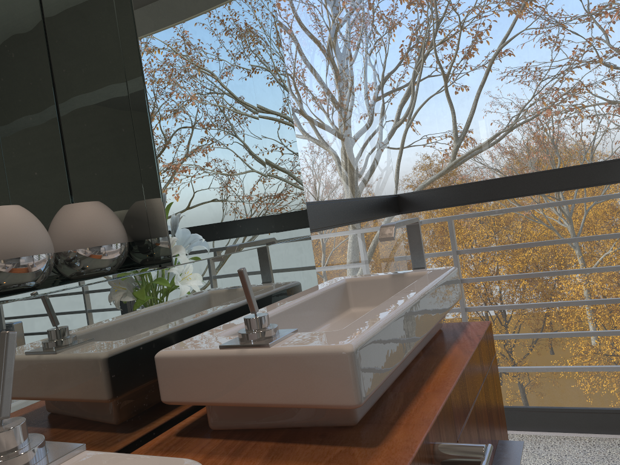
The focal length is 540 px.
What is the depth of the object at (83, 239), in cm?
96.3
